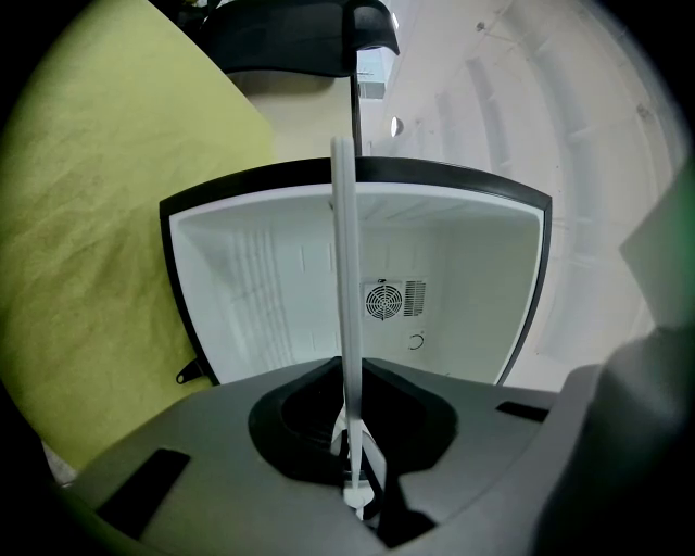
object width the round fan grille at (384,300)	3.2 inches
